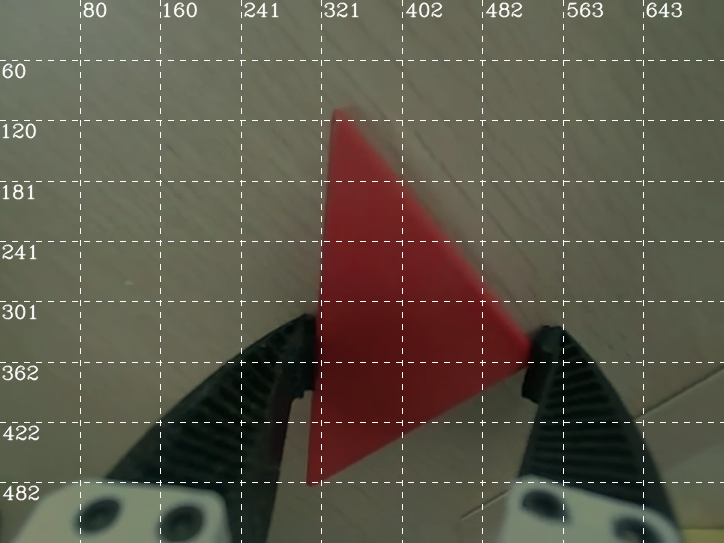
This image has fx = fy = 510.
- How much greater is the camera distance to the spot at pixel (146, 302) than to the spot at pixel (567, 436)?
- About 3.0 centimetres
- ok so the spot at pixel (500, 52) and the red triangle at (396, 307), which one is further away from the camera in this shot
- The red triangle at (396, 307)
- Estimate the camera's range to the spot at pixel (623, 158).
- About 10.0 centimetres
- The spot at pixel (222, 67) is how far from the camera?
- About 9.4 centimetres
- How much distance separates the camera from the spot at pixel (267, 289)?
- About 11.6 centimetres
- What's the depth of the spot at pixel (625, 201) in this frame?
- About 10.4 centimetres
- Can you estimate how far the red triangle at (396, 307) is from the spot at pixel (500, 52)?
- About 5.4 centimetres
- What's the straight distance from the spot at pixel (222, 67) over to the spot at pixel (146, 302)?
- About 5.6 centimetres
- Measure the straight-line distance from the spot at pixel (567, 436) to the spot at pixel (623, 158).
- About 5.3 centimetres
